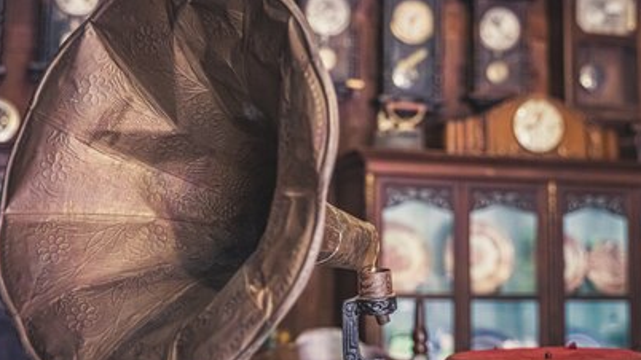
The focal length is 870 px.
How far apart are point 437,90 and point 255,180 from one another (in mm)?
2207

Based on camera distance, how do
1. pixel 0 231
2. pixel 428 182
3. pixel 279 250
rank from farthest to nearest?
pixel 428 182, pixel 0 231, pixel 279 250

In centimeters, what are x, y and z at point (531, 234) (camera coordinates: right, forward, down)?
(84, 345, 22)

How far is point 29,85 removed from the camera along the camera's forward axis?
3405 millimetres

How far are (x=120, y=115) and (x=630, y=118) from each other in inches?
118

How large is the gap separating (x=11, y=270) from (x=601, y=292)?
2.67 m

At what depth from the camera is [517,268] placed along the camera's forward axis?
11.3 ft

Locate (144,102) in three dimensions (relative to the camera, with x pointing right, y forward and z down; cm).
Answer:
(-31, 155, -14)

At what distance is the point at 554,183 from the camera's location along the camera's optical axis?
3.47 metres

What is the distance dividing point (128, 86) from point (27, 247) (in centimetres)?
32

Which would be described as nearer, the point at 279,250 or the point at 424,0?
the point at 279,250

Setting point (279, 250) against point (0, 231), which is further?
point (0, 231)

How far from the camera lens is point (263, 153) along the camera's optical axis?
1.57m

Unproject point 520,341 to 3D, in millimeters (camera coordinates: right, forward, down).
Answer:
(779, 3401, 630)

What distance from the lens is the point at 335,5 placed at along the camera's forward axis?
3.62m

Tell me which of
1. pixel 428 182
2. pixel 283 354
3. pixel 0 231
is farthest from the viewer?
pixel 428 182

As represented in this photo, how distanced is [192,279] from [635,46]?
305 centimetres

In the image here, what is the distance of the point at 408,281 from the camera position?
3327mm

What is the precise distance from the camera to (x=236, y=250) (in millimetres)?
1597

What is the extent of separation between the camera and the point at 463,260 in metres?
3.36

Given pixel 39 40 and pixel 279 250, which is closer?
pixel 279 250

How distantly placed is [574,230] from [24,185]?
2.56 meters

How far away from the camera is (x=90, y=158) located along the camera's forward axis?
1.54 metres
